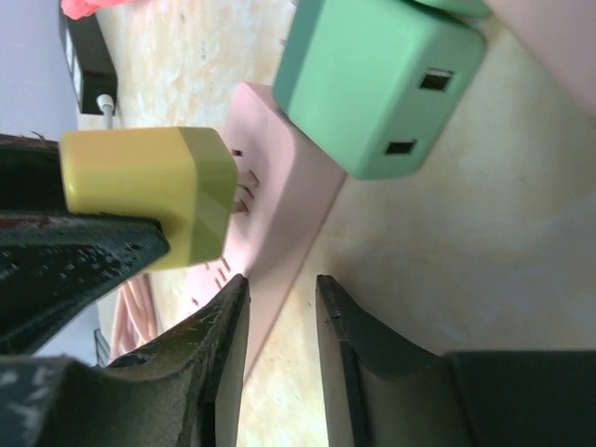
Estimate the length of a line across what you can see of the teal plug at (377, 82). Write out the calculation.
Actual size ≈ 4.9 cm
Edge pixels: (289, 32), (445, 121)
Apparent size = √((445 − 289)² + (121 − 32)²) = 180 px
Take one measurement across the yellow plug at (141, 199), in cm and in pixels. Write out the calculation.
Actual size ≈ 4.2 cm
Edge pixels: (67, 203), (232, 195)
Apparent size = √((232 − 67)² + (203 − 195)²) = 165 px
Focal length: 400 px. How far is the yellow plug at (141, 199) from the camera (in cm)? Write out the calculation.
Distance from the camera = focal length × actual size ÷ apparent size = 400 × 4.2 ÷ 165 = 10.2 cm
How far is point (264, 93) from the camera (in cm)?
13.3
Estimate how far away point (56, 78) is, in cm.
63.2
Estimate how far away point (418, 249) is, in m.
0.12
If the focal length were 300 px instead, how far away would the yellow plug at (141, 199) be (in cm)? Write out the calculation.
Distance from the camera = focal length × actual size ÷ apparent size = 300 × 4.2 ÷ 165 = 7.6 cm
